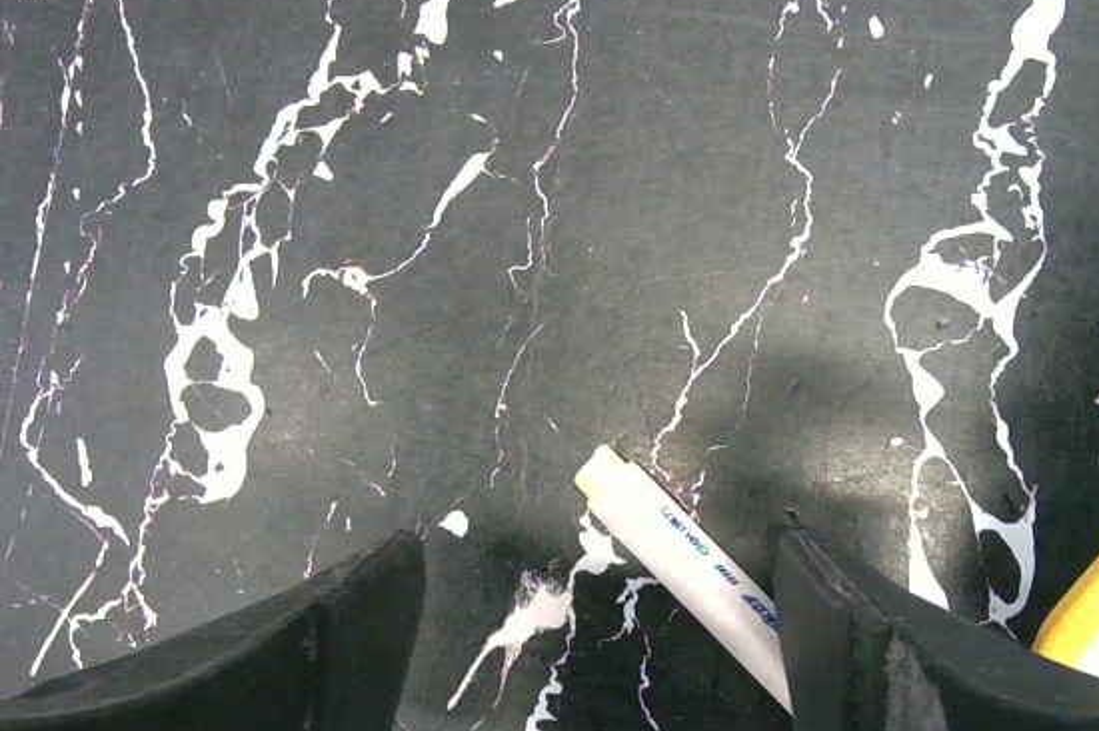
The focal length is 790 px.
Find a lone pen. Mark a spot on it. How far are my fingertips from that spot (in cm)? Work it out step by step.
Where the fingertips would meet: pixel (598, 545), depth: about 14.9 cm
Lone pen: pixel (690, 570), depth: about 15.6 cm
Ahead = object depth - fingertip depth = 15.6 - 14.9 = 0.7 cm
Right of the fingertips: about 1.8 cm
Down from the fingertips: about 0.6 cm
Distance = sqrt(ahead^2 + right^2 + down^2) = sqrt(0.7^2 + 1.8^2 + 0.6^2) = 2.0 cm
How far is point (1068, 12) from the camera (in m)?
0.152
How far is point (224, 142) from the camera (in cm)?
17.6
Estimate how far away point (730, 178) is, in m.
0.160
